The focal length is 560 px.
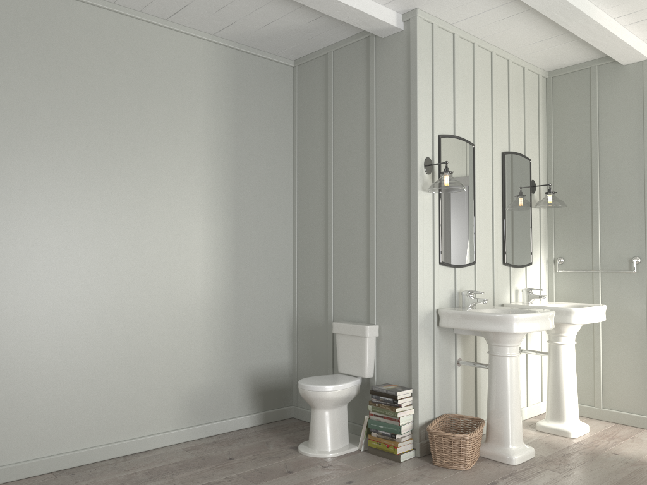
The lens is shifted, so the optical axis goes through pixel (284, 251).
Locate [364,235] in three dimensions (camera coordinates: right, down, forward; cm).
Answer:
(55, -10, 380)

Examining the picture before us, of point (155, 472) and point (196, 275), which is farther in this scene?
point (196, 275)

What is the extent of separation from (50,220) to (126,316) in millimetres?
734

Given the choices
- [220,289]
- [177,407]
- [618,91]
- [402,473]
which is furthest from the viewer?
[618,91]

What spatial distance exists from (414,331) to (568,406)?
1373 mm

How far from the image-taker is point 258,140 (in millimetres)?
4153

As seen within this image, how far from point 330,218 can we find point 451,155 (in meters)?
0.94

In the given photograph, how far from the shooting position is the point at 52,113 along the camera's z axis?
3.19 m

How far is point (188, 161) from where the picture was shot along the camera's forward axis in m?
3.76

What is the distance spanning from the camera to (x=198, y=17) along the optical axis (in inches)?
143

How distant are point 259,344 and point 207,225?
0.97 meters

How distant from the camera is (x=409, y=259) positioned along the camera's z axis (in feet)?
11.5

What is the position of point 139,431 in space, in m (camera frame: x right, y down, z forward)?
(-0.91, 1.13, 3.50)

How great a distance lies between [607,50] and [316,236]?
242 centimetres

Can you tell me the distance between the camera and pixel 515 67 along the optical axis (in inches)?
169

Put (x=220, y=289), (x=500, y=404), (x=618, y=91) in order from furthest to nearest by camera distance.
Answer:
(x=618, y=91), (x=220, y=289), (x=500, y=404)

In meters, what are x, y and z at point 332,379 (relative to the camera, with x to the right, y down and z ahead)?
(0.31, 0.83, 3.60)

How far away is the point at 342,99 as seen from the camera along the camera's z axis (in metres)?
3.98

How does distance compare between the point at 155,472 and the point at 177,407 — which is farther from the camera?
the point at 177,407

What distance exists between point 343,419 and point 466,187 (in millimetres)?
1753

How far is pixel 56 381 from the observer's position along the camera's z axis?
3.18 metres

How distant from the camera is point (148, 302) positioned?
11.7 feet

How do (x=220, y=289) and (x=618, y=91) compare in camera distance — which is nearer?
(x=220, y=289)
